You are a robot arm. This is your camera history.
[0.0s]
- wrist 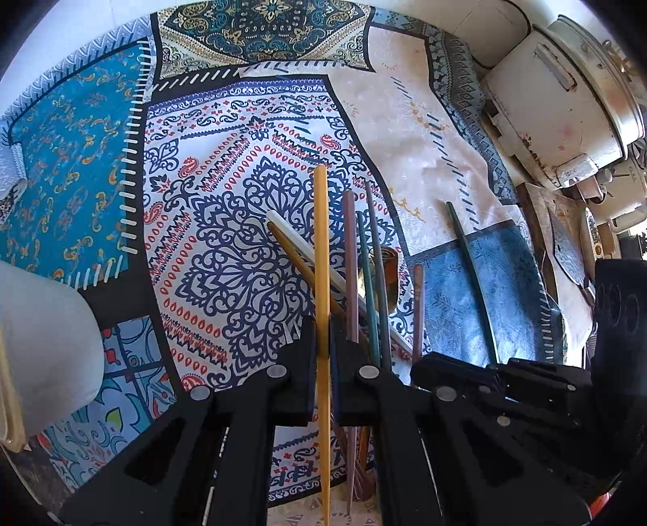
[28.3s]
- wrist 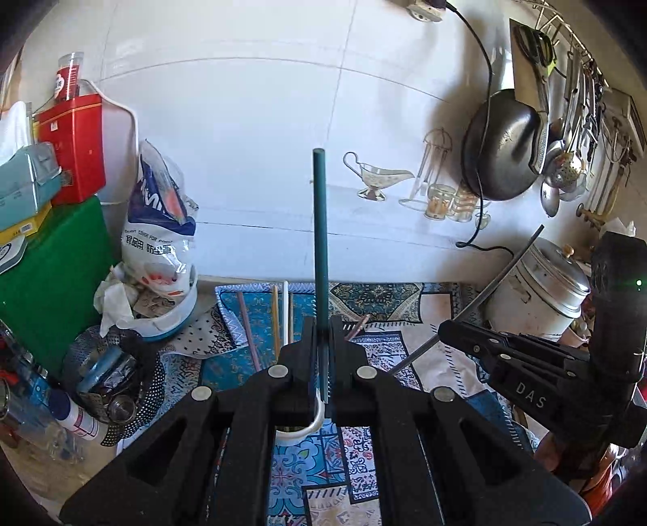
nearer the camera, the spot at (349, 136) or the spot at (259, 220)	The spot at (349, 136).
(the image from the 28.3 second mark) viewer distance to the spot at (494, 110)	28.1 cm.
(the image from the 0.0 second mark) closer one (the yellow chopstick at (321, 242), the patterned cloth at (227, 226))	The yellow chopstick.
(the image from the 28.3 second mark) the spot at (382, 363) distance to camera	45.1 cm.
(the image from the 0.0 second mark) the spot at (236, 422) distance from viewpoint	5.5 cm.
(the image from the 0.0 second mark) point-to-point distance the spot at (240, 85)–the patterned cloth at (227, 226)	13.4 cm.
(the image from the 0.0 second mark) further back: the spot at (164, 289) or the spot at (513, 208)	The spot at (513, 208).
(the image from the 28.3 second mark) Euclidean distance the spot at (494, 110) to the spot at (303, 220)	40.0 cm.
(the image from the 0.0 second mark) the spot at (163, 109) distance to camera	14.7 cm.
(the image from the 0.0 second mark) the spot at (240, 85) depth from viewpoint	16.9 cm.
